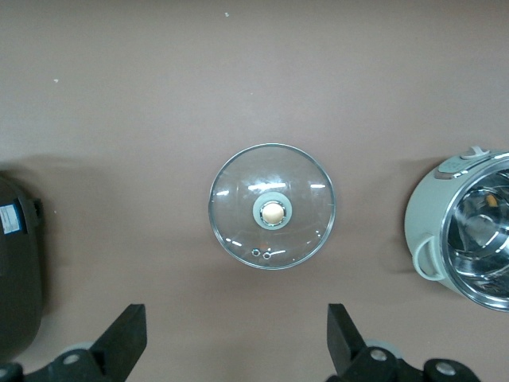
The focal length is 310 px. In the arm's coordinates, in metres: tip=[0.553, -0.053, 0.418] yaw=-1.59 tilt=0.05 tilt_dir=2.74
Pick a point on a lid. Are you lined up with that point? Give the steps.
Lid: pixel (239, 200)
Spot straight below the gripper: (255, 198)
Error right in the image ≈ -0.030 m
Error up in the image ≈ -0.004 m
Image right, in the arm's axes = (cos(yaw), sin(yaw)) = (cos(-1.59), sin(-1.59)) = (-0.019, -1.000)
Image up, in the arm's axes = (-sin(yaw), cos(yaw)) = (1.000, -0.019)
Move = error right × image right + error up × image up = -0.030 × (-0.019, -1.000) + (-0.004) × (1.000, -0.019) = (-0.003, 0.030) m
Goal = tip + move = (0.553, -0.053) + (-0.003, 0.030) = (0.550, -0.023) m
Distance to move = √((-0.003)² + 0.030²) = 0.030 m
Lined up (within 0.02 m)? 0.030 ≥ 0.02, so no
